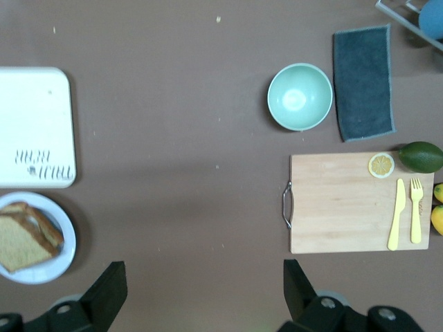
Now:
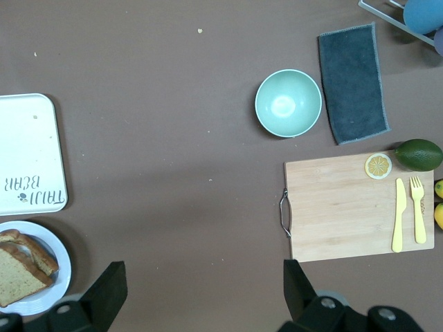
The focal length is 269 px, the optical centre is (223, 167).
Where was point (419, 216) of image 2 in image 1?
[416, 217]
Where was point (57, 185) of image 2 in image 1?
[67, 161]
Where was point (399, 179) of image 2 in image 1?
[400, 179]
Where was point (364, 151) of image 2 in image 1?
[369, 149]
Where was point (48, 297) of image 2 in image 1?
[52, 268]
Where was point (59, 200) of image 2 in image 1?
[67, 177]
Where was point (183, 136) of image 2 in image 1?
[194, 122]
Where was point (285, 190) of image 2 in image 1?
[289, 182]
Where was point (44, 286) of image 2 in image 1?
[50, 255]
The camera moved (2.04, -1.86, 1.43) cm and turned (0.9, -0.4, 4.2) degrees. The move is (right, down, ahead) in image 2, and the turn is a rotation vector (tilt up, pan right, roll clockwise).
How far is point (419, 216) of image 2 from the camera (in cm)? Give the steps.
Same point in image 1: (416, 217)
Lens distortion: small
Without the rotation = (416, 217) rotated by (-0.9, 0.4, -4.2) degrees = (423, 207)
Shift in y = 207 - 216 = -9 px, too small to triangulate
Depth by eye ≈ 60.0 cm
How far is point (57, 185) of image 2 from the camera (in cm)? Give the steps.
Same point in image 1: (67, 161)
Lens distortion: small
Without the rotation = (67, 161) rotated by (-0.9, 0.4, -4.2) degrees = (70, 177)
Shift in x = 70 - 57 = 13 px
Pixels from centre = 70 - 223 = -153 px
Depth = (focal length * move right - pixels from centre * move ahead) / shift = (269 * 2.04 - (-153) * 1.43) / 13 = (548.76 - (-218.79)) / 13 = 767.55 / 13 = 59.0 cm
